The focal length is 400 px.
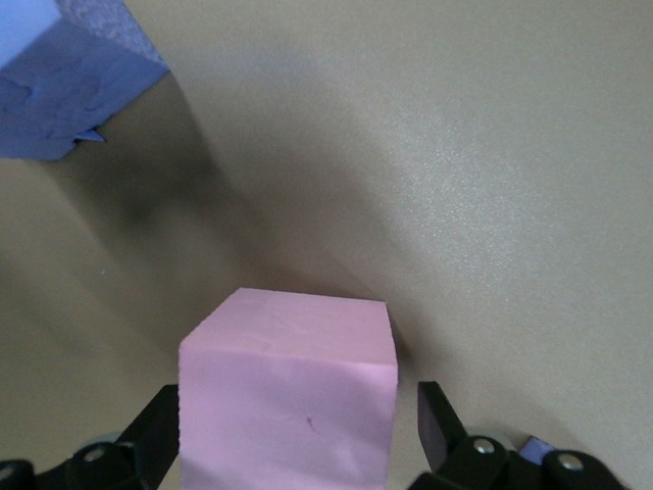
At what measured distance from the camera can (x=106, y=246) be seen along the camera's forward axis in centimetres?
16.7

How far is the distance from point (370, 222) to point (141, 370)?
0.122 meters

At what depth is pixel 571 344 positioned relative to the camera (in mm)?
162

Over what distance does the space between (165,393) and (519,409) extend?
0.145 m

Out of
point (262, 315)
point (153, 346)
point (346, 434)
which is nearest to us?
point (346, 434)

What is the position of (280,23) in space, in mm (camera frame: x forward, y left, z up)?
(147, 18, 84)

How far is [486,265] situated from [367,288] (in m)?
0.049

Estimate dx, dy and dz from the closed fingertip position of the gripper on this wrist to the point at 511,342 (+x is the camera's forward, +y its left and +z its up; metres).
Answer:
(0.000, -0.087, 0.020)

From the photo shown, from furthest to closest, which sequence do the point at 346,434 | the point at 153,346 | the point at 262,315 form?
the point at 153,346, the point at 262,315, the point at 346,434

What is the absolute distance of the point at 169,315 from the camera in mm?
171

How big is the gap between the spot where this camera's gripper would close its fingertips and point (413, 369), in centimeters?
4.8

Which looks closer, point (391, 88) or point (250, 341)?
point (250, 341)

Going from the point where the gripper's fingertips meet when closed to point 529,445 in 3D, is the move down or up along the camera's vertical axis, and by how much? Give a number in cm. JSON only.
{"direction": "down", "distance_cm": 2.6}

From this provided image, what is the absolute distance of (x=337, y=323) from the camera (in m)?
0.133

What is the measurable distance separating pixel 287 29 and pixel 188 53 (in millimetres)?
40

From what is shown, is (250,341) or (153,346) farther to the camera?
(153,346)

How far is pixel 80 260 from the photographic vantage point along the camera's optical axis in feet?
0.554

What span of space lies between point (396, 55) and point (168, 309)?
0.139 metres

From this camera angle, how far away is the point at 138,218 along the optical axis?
0.164m

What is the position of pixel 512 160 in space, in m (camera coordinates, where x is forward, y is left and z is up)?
(0.151, -0.071, 0.033)

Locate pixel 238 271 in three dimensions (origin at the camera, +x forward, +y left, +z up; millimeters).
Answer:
(165, 38, -10)

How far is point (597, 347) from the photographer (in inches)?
6.38

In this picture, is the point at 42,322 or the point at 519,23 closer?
the point at 519,23

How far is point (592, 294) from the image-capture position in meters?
0.158

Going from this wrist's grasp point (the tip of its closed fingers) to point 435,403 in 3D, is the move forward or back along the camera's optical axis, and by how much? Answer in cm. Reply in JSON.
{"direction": "back", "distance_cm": 3.3}

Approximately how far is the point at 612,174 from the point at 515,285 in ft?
0.182

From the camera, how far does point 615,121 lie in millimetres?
146
